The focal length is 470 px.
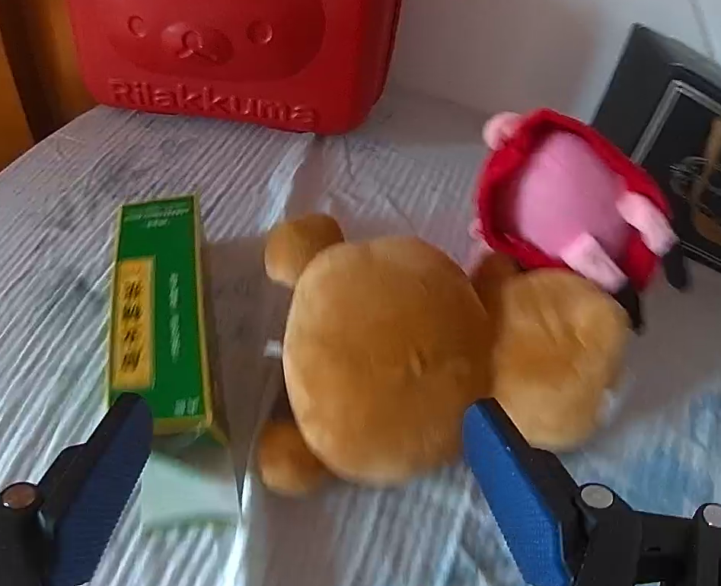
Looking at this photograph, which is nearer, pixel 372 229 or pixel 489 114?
pixel 372 229

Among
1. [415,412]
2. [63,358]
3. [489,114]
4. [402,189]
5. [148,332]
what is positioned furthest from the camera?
[489,114]

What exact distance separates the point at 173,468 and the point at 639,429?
30.9cm

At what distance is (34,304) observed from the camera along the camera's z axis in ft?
0.87

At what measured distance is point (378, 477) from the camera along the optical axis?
0.20 m

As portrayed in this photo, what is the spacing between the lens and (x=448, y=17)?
1.338 ft

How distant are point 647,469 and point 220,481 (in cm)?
28.2

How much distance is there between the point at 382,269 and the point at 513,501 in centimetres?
12.9

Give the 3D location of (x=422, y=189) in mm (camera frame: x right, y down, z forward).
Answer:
(54, -87, 391)

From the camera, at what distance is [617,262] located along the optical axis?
217 mm

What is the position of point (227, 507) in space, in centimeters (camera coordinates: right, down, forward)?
(-6.7, 11.4, 22.0)

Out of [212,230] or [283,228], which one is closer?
[283,228]

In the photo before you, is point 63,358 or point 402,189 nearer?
point 63,358

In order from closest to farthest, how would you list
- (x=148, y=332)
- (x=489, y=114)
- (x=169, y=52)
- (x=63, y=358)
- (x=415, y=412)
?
(x=415, y=412) → (x=148, y=332) → (x=63, y=358) → (x=169, y=52) → (x=489, y=114)

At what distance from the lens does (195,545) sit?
0.20 meters

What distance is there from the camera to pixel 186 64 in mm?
322

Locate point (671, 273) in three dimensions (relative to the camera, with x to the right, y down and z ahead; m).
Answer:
(0.167, -0.008, 0.210)

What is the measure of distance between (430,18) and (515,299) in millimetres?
346

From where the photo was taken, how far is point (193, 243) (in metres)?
0.25

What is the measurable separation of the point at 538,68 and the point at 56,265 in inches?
19.04

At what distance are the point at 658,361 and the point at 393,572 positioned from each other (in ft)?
0.87

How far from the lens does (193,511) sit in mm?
215

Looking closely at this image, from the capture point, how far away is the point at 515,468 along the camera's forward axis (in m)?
0.09
